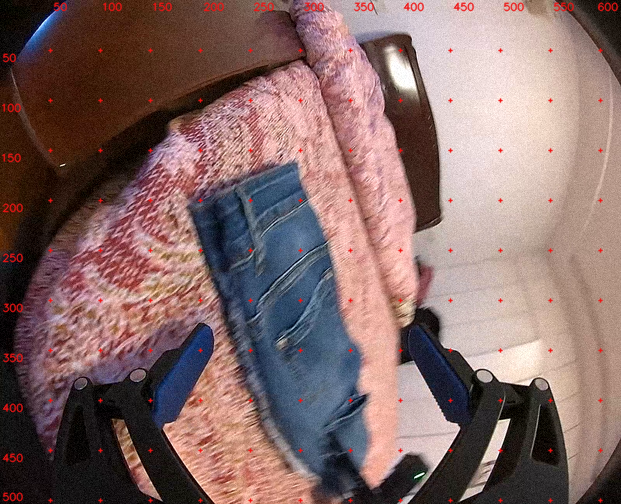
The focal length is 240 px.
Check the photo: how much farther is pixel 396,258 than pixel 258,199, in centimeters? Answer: 88.9
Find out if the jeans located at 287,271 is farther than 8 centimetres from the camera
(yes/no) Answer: yes
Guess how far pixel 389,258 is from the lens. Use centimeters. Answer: 98.2
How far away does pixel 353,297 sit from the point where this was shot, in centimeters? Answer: 49.6
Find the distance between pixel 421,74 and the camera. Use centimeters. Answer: 120.1
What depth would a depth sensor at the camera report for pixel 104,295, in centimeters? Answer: 7.2
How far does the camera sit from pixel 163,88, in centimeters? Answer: 10.0
